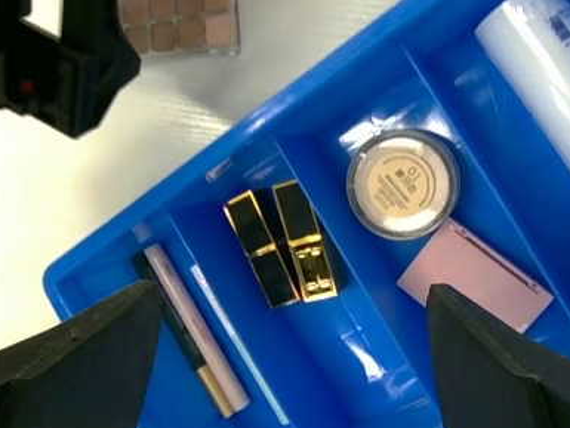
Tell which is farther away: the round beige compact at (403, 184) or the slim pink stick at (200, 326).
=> The slim pink stick, I'd say.
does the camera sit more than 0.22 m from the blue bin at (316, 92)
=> yep
